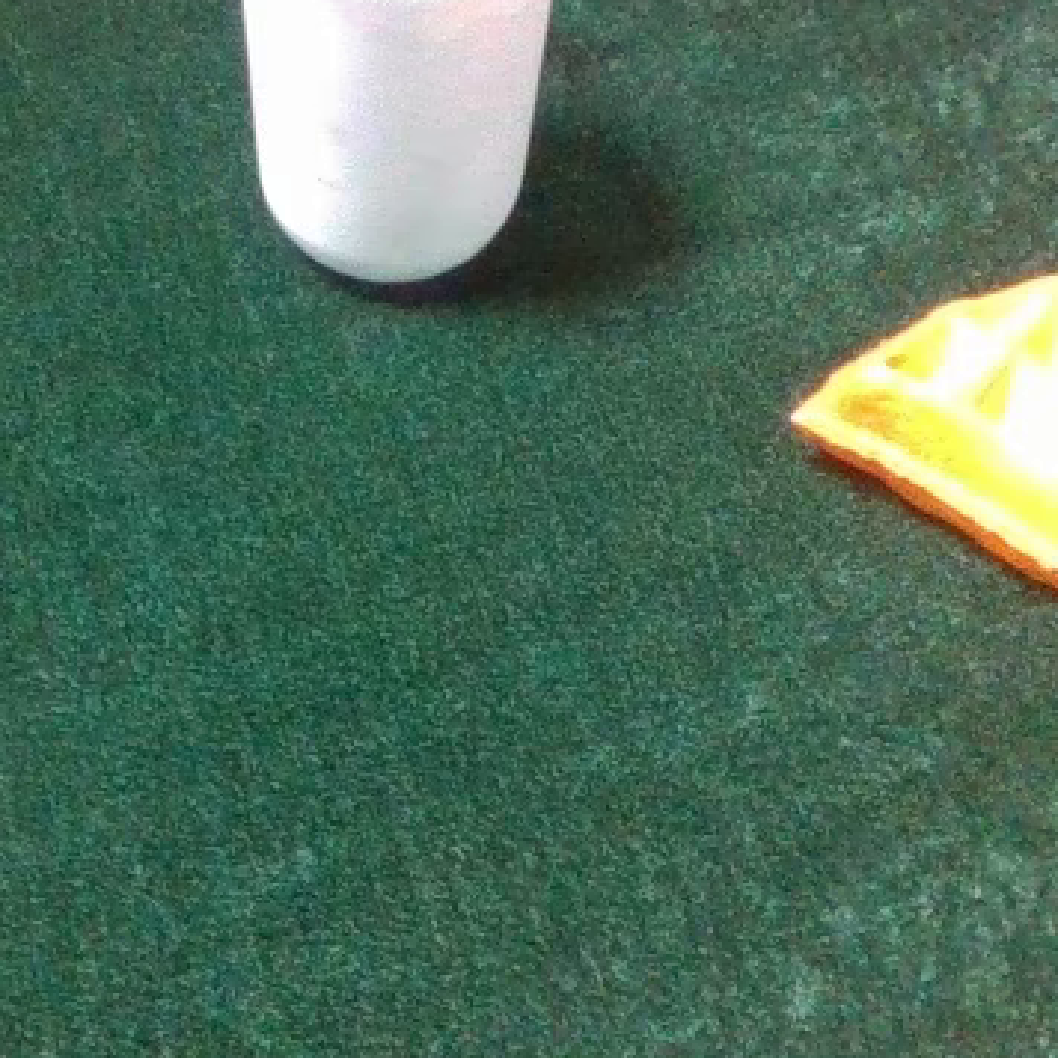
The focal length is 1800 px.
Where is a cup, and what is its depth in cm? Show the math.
Position in the image: (402, 37)
Endpoints: (245, 41), (545, 41)
Span in pixels = 545 − 245 = 300 px
True span ≈ 6.8 cm
Distance from the camera = focal length × true span ÷ span in pixels = 1800 × 6.8 ÷ 300 = 40.8 cm
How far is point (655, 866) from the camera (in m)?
0.381
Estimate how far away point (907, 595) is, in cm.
41.5
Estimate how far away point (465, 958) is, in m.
0.371
